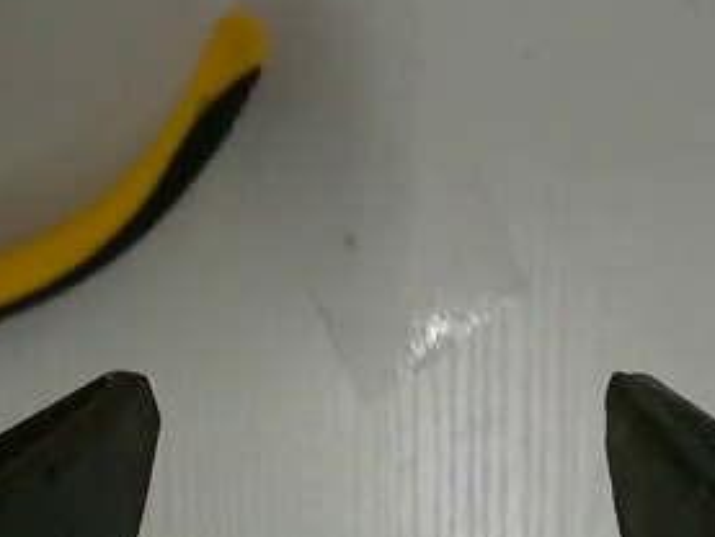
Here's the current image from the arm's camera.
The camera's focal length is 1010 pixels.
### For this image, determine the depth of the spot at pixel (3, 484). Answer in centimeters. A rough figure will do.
10 centimeters.

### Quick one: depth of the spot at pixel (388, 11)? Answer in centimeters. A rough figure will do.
21 centimeters.

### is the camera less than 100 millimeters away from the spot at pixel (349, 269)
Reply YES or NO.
NO.

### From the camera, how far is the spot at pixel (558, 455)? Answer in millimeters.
236 millimeters.

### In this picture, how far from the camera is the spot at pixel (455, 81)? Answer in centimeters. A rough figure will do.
22 centimeters.

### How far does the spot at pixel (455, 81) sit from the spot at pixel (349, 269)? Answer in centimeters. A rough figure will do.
5 centimeters.

